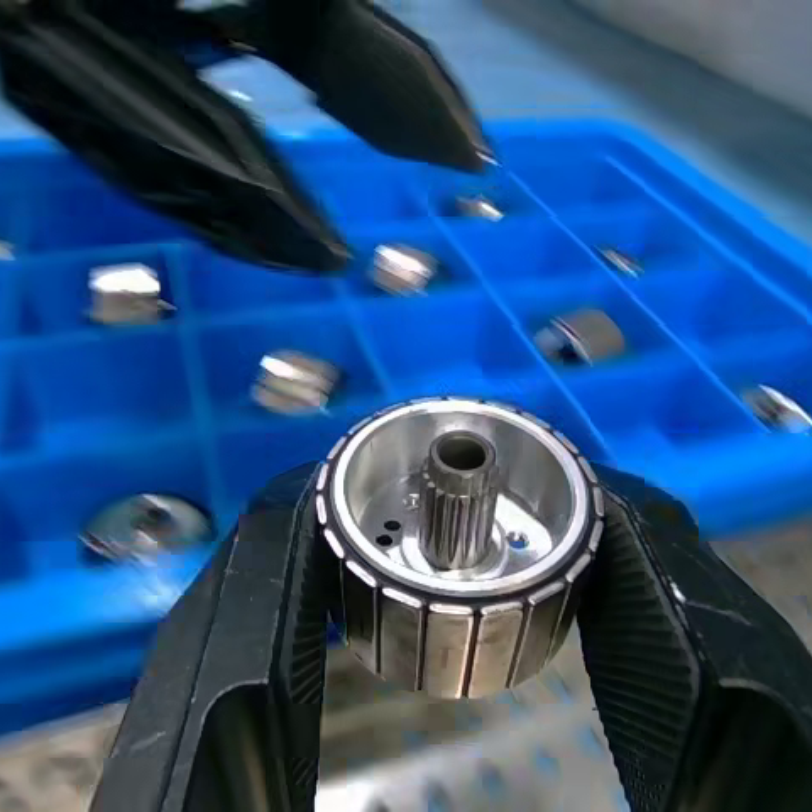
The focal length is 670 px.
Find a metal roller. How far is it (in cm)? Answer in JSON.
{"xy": [462, 508], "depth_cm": 7.7}
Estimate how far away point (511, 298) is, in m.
0.251
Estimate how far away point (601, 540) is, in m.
0.081
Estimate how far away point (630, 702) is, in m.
0.071
